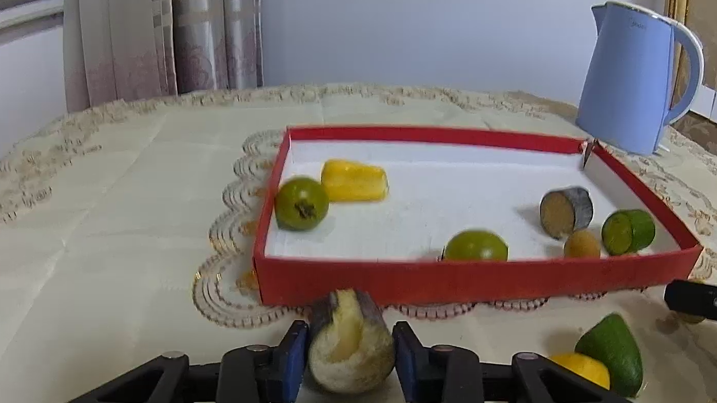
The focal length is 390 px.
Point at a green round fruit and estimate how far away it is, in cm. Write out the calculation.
Position in the image: (301, 203)
Edges: (301, 176), (301, 230)
Size in pixels = 230 − 176 = 54 px
True size ≈ 3.4 cm
Distance = focal length × true size / size in pixels = 390 × 3.4 / 54 = 24.6 cm
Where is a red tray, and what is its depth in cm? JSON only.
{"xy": [451, 180], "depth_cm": 31.8}
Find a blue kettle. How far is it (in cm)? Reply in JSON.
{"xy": [625, 108], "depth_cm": 44.5}
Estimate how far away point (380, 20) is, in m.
1.052
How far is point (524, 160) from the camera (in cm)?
34.9
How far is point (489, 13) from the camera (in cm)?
94.3
